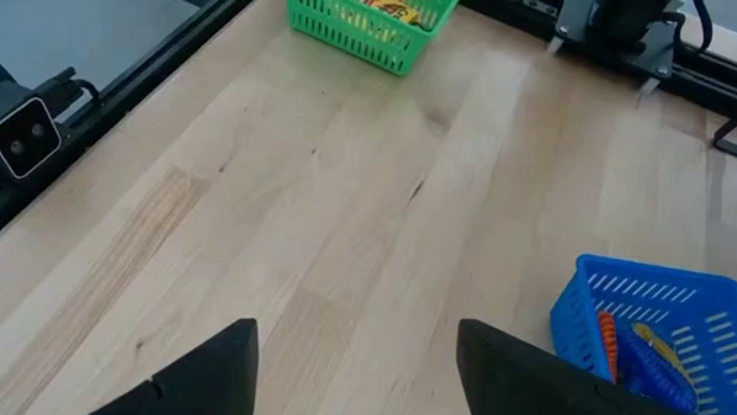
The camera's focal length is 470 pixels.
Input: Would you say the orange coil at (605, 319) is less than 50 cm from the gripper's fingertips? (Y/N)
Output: Y
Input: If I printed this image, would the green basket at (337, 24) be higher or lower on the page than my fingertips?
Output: Higher.
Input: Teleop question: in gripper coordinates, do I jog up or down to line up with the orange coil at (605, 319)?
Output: Down.
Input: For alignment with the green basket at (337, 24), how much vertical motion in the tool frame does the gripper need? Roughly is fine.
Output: 11 cm up.
